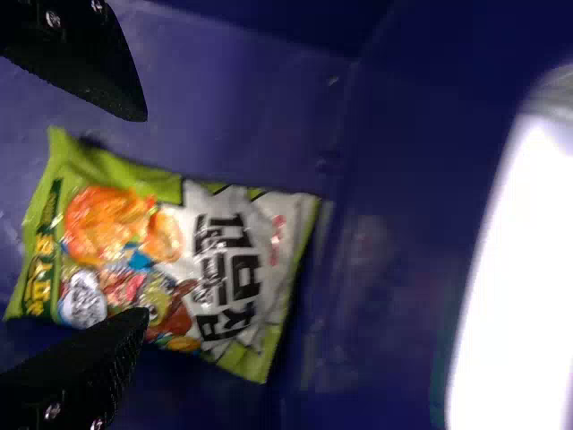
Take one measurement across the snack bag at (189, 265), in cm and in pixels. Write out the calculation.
Actual size ≈ 23.7 cm
Edges: (22, 221), (292, 292)
Apparent size = √((292 - 22)² + (292 - 221)²) = 279 px
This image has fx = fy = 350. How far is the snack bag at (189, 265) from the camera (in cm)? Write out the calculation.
Depth = focal length · actual size / apparent size = 350 · 23.7 / 279 = 29.7 cm
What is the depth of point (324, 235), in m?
0.298
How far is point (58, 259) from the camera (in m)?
0.283
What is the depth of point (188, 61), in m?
0.333
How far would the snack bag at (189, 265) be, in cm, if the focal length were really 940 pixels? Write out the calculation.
Depth = focal length · actual size / apparent size = 940 · 23.7 / 279 = 79.8 cm
